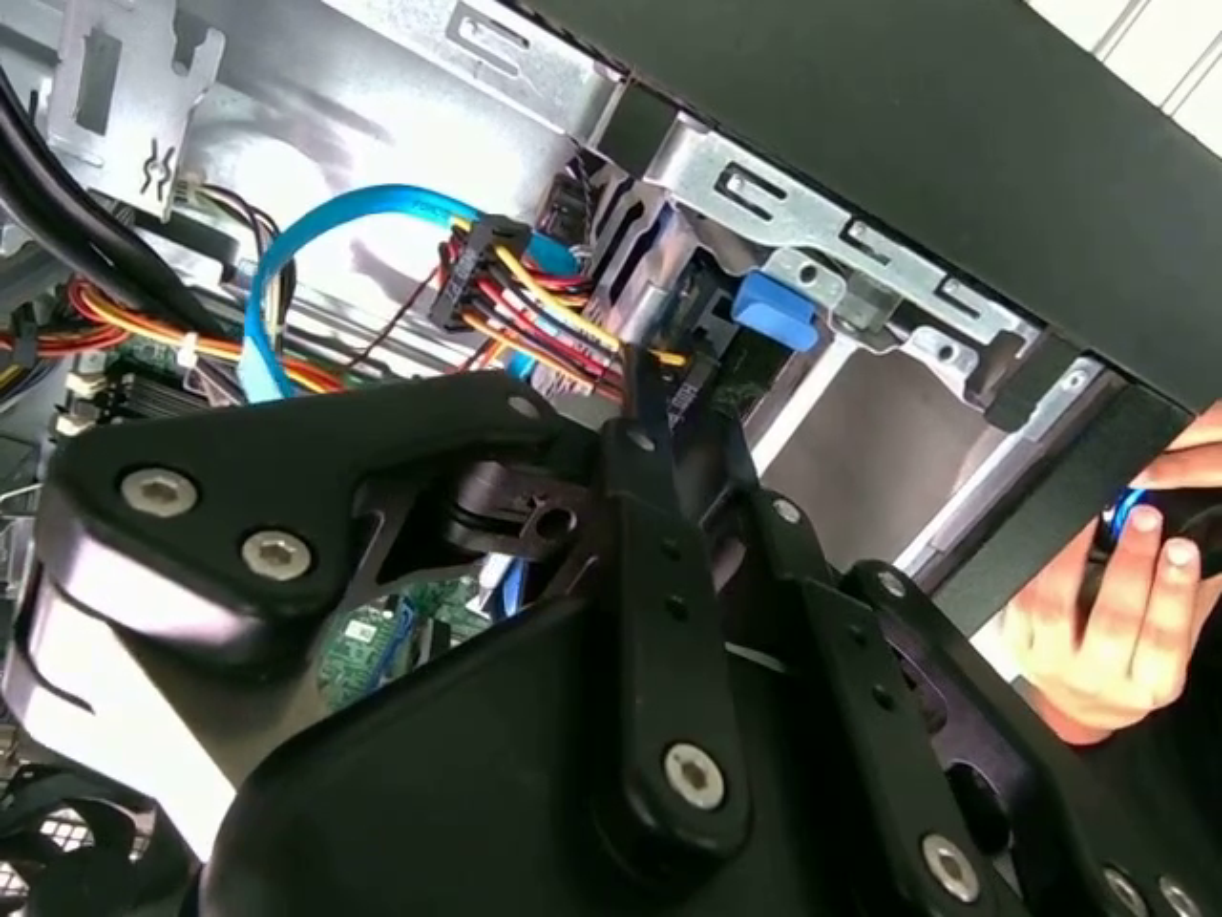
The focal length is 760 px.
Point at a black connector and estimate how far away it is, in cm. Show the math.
Location: (493, 234)
Edge pixels: (445, 331), (509, 220)
Size in the image = √((509 − 445)² + (331 − 220)²) = 128 px
True size ≈ 2.5 cm
Depth = focal length × true size ÷ size in the image = 760 × 2.5 ÷ 128 = 14.8 cm
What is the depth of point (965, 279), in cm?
13.5
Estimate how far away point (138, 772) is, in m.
0.069
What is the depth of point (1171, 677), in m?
0.356
